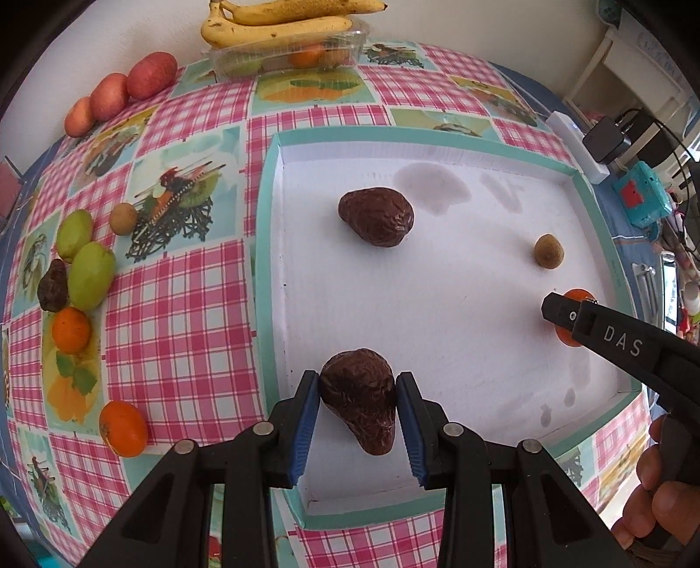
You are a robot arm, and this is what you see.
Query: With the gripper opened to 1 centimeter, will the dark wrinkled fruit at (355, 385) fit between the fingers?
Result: no
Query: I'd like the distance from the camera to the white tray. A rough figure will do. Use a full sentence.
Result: The z-distance from the camera to the white tray is 16 centimeters.
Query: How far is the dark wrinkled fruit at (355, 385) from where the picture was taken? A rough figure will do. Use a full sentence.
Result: The image puts the dark wrinkled fruit at (355, 385) at a depth of 11 centimeters.
